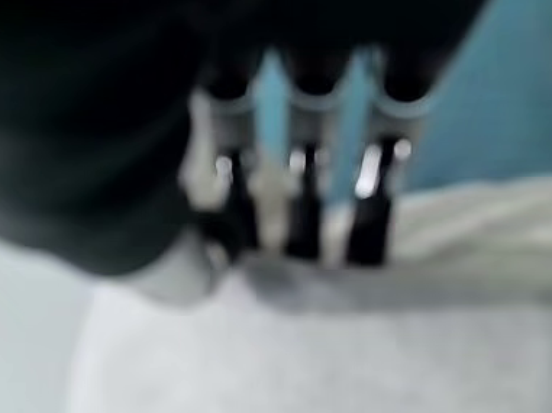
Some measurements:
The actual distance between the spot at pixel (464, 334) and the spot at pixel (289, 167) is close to 5.9 centimeters.
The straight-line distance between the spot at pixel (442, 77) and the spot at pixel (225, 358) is 8.4 centimeters.
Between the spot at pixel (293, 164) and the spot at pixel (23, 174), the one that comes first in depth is the spot at pixel (23, 174).
